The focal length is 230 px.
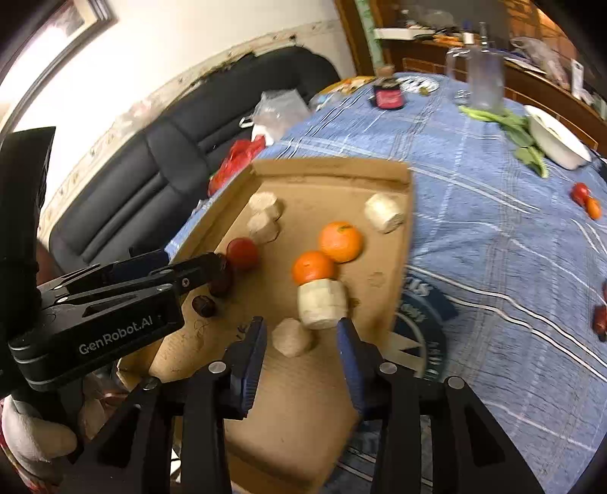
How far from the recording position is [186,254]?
229 mm

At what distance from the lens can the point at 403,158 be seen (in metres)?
0.257

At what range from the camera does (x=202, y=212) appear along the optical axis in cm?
30.8

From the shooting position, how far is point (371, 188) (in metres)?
0.238

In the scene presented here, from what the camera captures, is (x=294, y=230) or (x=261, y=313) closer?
(x=261, y=313)

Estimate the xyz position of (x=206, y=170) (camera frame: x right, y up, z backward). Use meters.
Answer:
(-0.403, 0.399, -0.900)

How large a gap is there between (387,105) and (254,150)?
0.462m

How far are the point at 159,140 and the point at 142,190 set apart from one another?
0.235m

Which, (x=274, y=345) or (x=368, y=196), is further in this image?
(x=368, y=196)

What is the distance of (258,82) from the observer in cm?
85.2

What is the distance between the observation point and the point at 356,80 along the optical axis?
0.967 m

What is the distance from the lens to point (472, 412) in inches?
1.85

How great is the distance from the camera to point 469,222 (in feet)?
0.567

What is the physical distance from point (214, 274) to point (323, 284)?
0.073 meters

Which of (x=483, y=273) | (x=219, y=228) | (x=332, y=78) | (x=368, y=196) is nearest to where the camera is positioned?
(x=483, y=273)

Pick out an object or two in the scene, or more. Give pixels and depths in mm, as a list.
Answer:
- shallow cardboard tray (330, 167): 243 mm
- red tomato (242, 253): 208 mm
- pale chunk (292, 338): 156 mm

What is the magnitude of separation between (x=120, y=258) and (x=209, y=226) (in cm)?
92.3

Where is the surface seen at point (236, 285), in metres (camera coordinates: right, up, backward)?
(-0.060, -0.023, -0.217)
